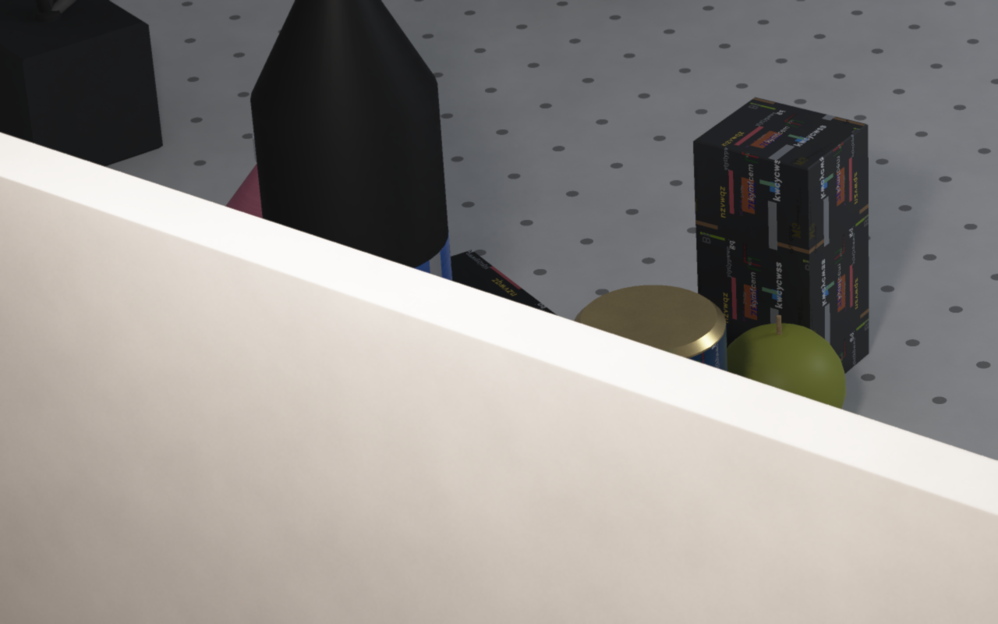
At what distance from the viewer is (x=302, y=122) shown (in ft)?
4.938

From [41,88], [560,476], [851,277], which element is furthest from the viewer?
[41,88]

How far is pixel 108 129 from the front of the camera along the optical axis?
2.007 m

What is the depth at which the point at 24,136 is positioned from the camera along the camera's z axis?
1988mm

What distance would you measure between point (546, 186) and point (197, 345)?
3.496 ft

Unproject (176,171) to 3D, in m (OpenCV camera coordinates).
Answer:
(-0.197, -0.086, 2.007)

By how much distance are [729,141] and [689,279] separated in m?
0.175

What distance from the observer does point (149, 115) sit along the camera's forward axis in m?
2.020

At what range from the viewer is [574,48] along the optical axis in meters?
2.131

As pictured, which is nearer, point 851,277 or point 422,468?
point 422,468

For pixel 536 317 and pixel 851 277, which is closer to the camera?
pixel 536 317

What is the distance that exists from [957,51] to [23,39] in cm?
58.9

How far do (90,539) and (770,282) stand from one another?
0.777m

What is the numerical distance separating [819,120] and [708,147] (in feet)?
0.204

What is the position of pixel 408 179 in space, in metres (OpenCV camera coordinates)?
(-0.042, -0.061, 1.525)

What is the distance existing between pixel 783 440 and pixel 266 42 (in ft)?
4.669

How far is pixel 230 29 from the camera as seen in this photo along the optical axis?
7.187 feet

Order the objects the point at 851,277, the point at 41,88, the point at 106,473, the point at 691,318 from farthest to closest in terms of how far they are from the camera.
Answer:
1. the point at 41,88
2. the point at 851,277
3. the point at 691,318
4. the point at 106,473

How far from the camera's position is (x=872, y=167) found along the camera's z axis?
195.7 centimetres

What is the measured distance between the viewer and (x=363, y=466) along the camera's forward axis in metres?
0.879

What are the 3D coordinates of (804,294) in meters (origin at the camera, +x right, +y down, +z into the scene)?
(0.157, -0.009, 1.691)

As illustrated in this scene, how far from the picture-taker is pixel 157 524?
94.9 centimetres

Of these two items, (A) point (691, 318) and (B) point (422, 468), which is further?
(A) point (691, 318)
